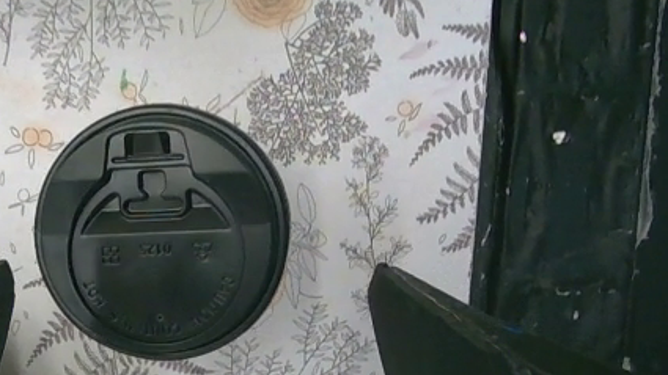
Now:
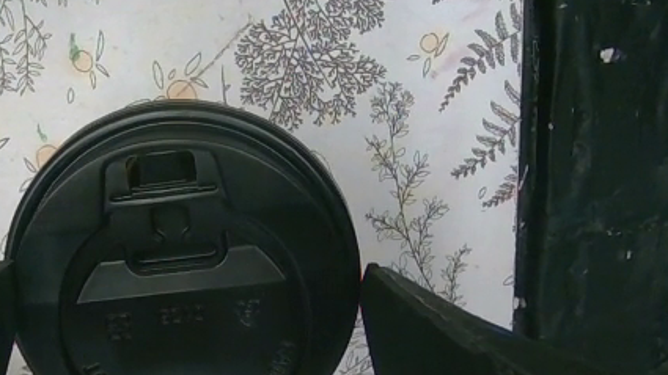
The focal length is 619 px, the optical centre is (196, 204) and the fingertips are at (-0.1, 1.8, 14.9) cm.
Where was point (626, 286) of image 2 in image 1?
[573, 343]
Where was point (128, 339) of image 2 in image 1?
[116, 264]
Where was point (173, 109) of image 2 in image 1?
[165, 107]
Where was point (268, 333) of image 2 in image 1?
[215, 269]
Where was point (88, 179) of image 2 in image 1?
[97, 145]
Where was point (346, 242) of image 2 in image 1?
[274, 205]
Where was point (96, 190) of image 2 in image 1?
[102, 153]
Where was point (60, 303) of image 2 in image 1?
[71, 234]
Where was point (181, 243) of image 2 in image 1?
[159, 199]
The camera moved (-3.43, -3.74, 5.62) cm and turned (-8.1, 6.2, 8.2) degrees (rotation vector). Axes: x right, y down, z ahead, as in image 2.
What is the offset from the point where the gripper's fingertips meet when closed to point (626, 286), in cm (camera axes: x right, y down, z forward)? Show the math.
In image 1: (573, 343)
Lens distortion: small
Corrected for the turn = (573, 343) rotated by (8.1, -6.2, -8.2) degrees = (490, 202)
Shift in x = 490 - 626 = -136 px
Pixels from centre = 490 - 196 = 294 px
Depth = (focal length * move right - pixels from centre * move ahead) / shift = (619 * (-3.43) - 294 * 5.62) / (-136) = (-2123.17 - 1652.28) / (-136) = -3775.45 / (-136) = 27.8 cm
Right of the camera ≈ 19.6 cm
Down from the camera ≈ 3.7 cm
Offset = (right, down, depth) - fingertips = (19.6, 3.7, 27.8) - (-0.1, 1.8, 14.9) = (19.7, 1.9, 12.9) cm
Is that point where the fingertips would close? no
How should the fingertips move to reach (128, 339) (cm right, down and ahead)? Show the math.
In image 1: (116, 264)
Lens distortion: small
Corrected for the turn = (116, 264) rotated by (8.1, -6.2, -8.2) degrees = (51, 193)
Shift in y = 193 - 339 = -146 px
Pixels from centre = 193 - 204 = -11 px
Depth = (focal length * move down - pixels from centre * move ahead) / shift = (619 * (-3.74) - (-11) * 5.62) / (-146) = (-2315.06 - (-61.82)) / (-146) = -2253.24 / (-146) = 15.4 cm
Right of the camera = (x - centre x) * depth / focal length = (128 - 196) * 15.4 / 619 = -1.7 cm
Down from the camera = (y - centre y) * depth / focal length = (339 - 204) * 15.4 / 619 = 3.4 cm
Offset = (right, down, depth) - fingertips = (-1.7, 3.4, 15.4) - (-0.1, 1.8, 14.9) = (-1.6, 1.6, 0.5) cm
Is that point where the fingertips would close? maybe
